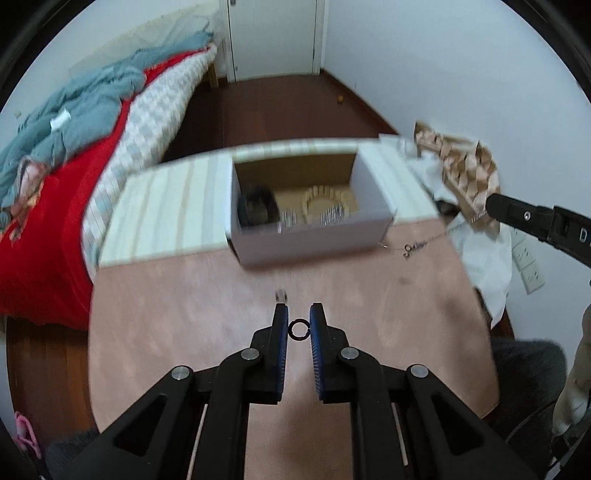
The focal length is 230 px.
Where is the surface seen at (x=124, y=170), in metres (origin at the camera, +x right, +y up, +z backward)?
(-0.362, 0.168, -0.351)

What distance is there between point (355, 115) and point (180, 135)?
3.945ft

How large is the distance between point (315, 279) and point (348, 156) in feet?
0.584

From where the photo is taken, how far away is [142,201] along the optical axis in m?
0.327

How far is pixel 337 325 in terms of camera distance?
0.241 meters

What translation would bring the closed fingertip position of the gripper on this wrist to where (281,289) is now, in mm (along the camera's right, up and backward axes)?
(-18, -11, -131)

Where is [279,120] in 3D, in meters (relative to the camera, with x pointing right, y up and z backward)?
(-0.109, 0.817, -1.260)

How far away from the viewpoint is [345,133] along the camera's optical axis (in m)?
1.208

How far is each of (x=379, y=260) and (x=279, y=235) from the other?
14.1 cm

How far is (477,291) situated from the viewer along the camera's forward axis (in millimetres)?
540

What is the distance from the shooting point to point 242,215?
260mm

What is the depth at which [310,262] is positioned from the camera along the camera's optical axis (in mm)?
279

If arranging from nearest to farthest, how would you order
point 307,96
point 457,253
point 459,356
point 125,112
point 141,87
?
point 459,356 → point 457,253 → point 125,112 → point 141,87 → point 307,96

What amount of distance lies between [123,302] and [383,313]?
1.125ft

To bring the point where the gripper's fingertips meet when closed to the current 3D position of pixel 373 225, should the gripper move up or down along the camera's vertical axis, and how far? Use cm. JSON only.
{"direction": "up", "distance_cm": 6.3}

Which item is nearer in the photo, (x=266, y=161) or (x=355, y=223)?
(x=355, y=223)

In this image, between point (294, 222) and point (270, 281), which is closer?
point (270, 281)

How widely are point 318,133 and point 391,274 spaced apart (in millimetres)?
1164

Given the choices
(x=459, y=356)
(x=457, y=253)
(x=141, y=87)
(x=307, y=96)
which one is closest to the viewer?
(x=459, y=356)

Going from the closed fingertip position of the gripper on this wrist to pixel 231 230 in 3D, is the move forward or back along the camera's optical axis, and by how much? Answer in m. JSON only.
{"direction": "forward", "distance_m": 0.088}

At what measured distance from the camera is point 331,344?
80 mm

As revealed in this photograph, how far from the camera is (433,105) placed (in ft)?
2.469

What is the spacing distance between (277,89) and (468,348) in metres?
2.041

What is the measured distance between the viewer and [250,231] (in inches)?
8.52

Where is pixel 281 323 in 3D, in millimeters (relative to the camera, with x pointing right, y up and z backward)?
(-7, -33, -99)

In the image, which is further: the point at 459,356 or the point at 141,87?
the point at 141,87

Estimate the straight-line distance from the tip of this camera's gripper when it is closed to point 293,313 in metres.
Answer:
0.122
